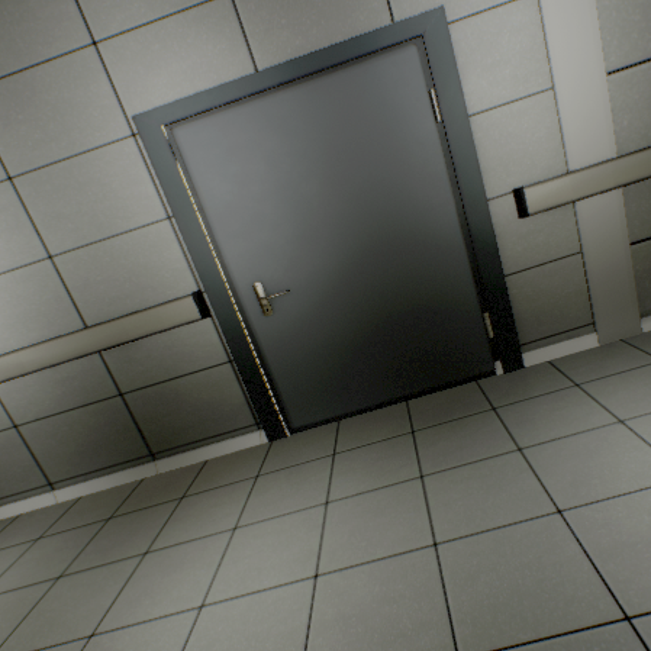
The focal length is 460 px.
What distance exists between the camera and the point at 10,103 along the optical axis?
9.89 ft

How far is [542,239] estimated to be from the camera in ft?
9.39

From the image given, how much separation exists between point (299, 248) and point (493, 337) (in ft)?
4.61

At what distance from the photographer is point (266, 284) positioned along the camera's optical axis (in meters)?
3.08

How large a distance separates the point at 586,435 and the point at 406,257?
1.49m

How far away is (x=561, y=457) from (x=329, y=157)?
2107mm

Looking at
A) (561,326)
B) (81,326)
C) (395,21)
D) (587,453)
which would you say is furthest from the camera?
(81,326)

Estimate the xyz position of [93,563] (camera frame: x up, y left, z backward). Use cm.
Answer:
(-129, 123, -257)

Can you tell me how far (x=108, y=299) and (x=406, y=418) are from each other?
2095mm

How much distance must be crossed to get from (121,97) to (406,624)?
3.08 m

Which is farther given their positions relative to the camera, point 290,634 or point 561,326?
point 561,326

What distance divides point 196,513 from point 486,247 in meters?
2.37

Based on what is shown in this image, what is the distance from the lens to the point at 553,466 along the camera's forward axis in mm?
1934

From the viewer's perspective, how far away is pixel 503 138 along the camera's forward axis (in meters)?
2.76

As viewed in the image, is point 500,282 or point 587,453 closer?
point 587,453

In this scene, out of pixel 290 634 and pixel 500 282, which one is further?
pixel 500 282

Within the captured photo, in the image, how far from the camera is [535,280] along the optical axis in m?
2.92

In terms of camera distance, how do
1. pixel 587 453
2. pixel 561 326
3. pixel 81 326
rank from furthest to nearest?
pixel 81 326, pixel 561 326, pixel 587 453

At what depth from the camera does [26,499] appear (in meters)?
3.63

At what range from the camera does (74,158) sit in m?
3.05

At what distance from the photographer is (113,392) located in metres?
3.38

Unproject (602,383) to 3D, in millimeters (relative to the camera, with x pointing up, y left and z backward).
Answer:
(-333, -1585, -2466)

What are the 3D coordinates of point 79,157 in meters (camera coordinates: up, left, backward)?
(0.98, 1.44, -3.04)
